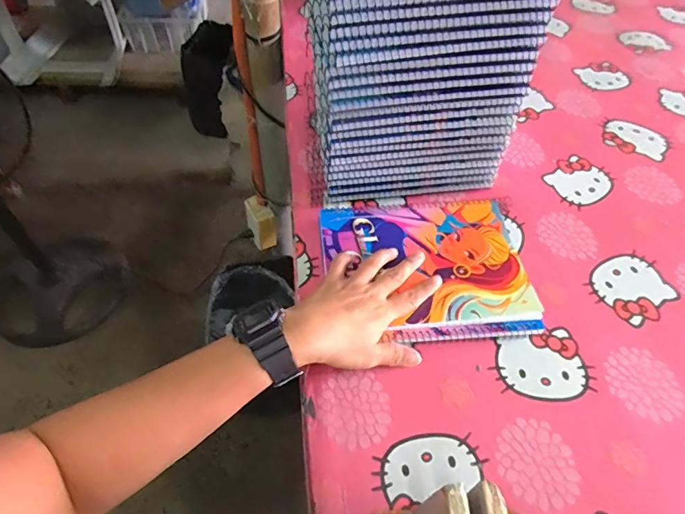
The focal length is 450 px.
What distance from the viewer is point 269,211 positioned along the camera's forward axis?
42.09 inches

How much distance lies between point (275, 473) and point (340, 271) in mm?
1082

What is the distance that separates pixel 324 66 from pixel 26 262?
1522 mm

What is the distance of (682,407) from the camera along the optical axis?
394 mm

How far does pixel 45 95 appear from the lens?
1.91 meters

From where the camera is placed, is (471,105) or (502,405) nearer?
(502,405)

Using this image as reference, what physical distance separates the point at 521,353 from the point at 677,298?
187 mm

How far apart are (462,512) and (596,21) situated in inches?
35.81

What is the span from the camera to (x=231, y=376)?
0.34m

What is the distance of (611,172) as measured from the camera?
575mm

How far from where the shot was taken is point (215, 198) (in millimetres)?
1773

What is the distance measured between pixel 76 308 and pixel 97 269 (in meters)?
0.14

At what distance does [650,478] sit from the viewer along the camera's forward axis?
359mm

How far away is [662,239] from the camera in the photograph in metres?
0.51

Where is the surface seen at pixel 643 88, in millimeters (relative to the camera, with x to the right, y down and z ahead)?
(457, -257, 693)

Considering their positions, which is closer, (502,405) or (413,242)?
(502,405)

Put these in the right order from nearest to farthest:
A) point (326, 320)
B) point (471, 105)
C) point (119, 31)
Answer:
point (326, 320) < point (471, 105) < point (119, 31)

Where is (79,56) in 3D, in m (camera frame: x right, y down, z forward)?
(-1.144, -0.869, 1.910)

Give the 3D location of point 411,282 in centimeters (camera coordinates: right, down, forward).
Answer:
(6.8, 2.5, 44.4)

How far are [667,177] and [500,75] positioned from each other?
0.30 meters

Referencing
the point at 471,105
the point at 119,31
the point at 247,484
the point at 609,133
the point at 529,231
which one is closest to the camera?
the point at 471,105

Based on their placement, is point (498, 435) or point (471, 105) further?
point (471, 105)

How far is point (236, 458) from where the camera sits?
4.235 feet
